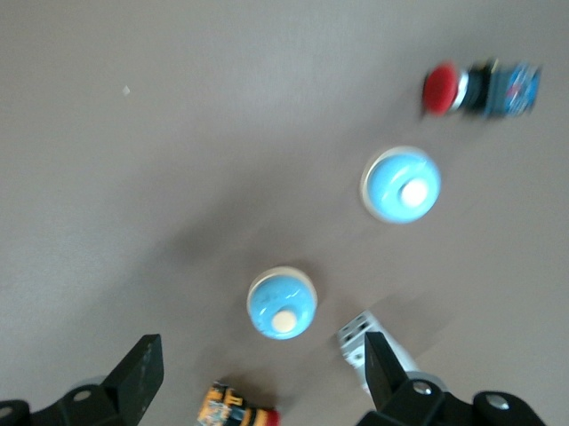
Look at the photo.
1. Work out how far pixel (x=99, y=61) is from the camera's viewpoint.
26.7 cm
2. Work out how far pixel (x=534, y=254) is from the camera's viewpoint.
33.6 cm
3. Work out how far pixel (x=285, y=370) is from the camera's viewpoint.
35.3 cm
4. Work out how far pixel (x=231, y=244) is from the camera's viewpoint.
31.4 cm
